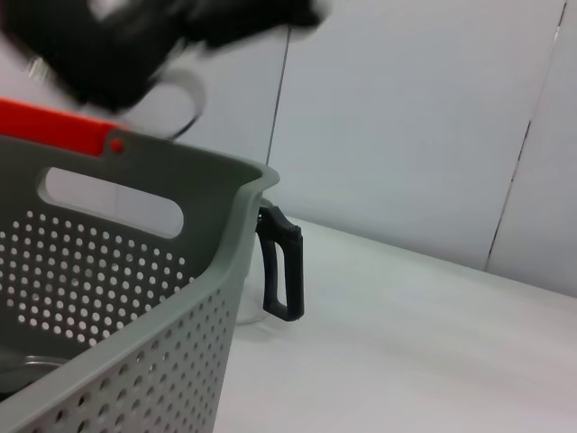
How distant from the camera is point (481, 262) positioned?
2.840 ft

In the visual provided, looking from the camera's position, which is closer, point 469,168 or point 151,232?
point 151,232

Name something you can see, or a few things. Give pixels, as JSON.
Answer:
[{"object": "carafe handle", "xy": [280, 263]}]

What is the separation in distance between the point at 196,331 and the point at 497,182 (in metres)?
0.692

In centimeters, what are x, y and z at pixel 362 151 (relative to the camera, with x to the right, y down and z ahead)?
(12.9, -11.1, 88.2)

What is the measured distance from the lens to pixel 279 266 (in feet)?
1.984

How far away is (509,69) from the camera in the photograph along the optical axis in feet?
2.596

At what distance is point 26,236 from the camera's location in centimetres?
38.7

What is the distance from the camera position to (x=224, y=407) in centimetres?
41.1

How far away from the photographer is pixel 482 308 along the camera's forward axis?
2.288ft

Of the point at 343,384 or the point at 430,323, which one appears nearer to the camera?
the point at 343,384

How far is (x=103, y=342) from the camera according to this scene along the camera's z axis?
177mm

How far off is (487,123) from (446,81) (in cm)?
8.6

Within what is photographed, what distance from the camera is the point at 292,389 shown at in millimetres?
449

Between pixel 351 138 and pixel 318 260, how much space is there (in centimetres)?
23.2

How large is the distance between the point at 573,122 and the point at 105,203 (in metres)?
0.641

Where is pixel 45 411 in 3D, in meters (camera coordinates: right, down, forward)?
(-0.062, 0.050, 0.144)

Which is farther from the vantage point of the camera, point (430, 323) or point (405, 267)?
point (405, 267)
